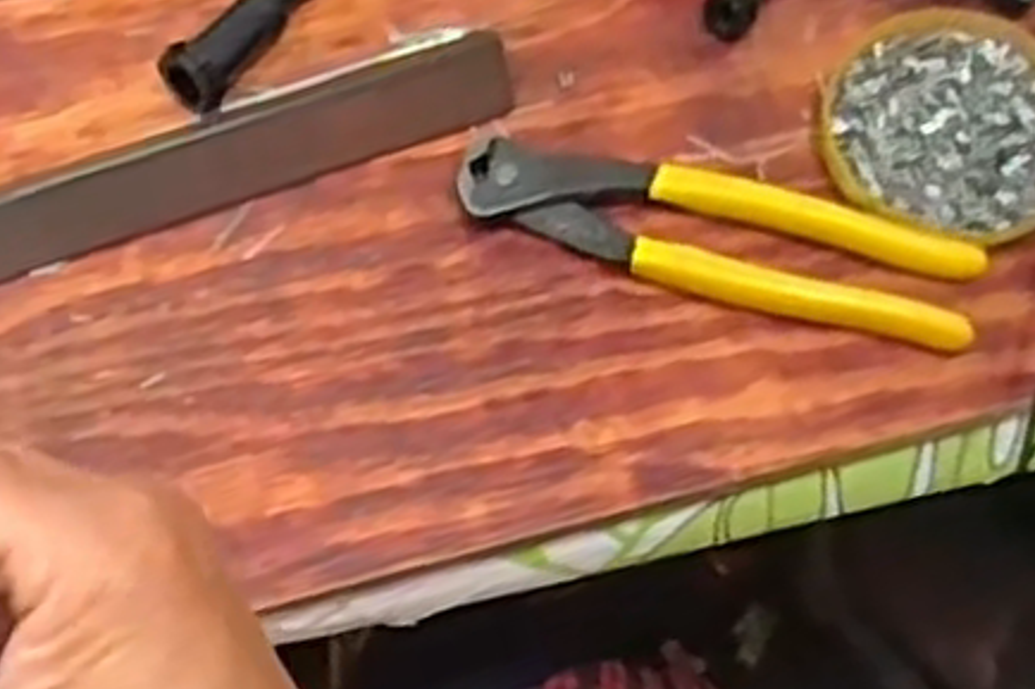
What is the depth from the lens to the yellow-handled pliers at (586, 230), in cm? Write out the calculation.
Edges: (455, 193), (971, 320)
Actual span across the line of sight ≈ 17.2 cm
Span in pixels = √((971 - 455)² + (320 - 193)²) = 531 px
Focal length ≈ 1510 px
Distance from the camera = focal length · actual span / span in pixels = 1510 · 17.2 / 531 = 48.9 cm
